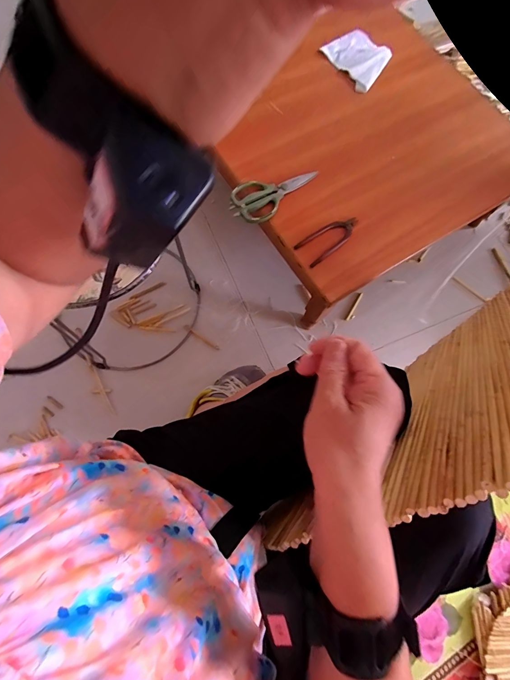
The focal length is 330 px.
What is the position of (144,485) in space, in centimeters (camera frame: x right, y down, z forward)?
(-10.2, 13.4, 30.5)

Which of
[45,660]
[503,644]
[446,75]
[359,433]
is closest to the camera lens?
[45,660]

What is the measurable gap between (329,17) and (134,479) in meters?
1.139

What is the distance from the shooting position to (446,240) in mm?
970

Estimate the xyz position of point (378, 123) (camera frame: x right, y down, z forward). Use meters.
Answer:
(0.294, -0.513, 0.779)

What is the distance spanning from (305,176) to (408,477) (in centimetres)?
61.4

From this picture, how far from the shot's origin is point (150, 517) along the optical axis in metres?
0.280

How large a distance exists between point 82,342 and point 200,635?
211 millimetres

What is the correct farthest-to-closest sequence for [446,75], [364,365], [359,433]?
1. [446,75]
2. [364,365]
3. [359,433]

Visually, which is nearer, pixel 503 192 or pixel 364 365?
pixel 364 365

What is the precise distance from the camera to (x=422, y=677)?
62.8 centimetres

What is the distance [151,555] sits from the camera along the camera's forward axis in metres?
0.232

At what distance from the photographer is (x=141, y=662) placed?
180mm

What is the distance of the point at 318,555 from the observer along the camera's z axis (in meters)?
0.233

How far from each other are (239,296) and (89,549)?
70.2 centimetres

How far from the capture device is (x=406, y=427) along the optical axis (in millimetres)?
404

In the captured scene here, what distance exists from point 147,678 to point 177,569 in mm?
81

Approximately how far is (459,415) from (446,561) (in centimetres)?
14.1

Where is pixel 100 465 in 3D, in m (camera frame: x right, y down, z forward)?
(-0.132, 0.108, 0.283)

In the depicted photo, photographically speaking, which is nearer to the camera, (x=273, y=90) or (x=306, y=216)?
(x=306, y=216)

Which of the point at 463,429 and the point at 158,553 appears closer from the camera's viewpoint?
the point at 158,553

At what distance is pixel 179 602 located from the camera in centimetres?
24.6

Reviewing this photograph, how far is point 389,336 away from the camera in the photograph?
0.861 meters
